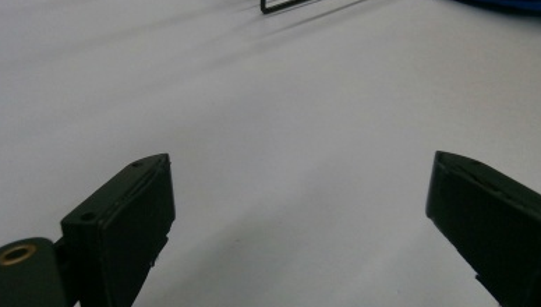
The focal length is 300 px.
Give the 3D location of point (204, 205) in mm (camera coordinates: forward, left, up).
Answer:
(145, 32, -25)

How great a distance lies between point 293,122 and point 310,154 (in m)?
0.024

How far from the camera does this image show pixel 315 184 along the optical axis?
6.18 inches

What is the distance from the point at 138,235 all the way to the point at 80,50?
0.184m

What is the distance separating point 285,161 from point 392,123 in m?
0.075

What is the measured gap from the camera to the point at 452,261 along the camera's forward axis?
13.9 cm

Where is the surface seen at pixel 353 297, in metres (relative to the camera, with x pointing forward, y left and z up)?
(0.127, -0.035, -0.060)

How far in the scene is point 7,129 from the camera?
0.160 m

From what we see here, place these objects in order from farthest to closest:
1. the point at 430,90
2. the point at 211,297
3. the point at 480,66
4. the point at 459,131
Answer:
the point at 480,66, the point at 430,90, the point at 459,131, the point at 211,297

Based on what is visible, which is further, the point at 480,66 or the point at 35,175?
the point at 480,66

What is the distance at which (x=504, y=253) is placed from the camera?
69mm

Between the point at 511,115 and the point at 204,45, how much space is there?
216mm

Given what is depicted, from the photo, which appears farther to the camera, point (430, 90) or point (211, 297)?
point (430, 90)

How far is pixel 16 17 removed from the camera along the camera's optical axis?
0.216m

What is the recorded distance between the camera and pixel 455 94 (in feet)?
0.685

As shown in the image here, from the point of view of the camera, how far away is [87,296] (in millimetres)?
63

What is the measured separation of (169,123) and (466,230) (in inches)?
5.82

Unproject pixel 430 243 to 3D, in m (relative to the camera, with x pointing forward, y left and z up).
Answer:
(0.143, -0.076, -0.043)

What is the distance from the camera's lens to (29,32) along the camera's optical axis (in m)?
0.208

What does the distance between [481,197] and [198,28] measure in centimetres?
21.5

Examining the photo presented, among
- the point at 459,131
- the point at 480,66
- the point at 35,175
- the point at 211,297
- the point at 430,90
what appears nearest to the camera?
the point at 211,297

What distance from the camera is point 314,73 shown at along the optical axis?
0.684 feet
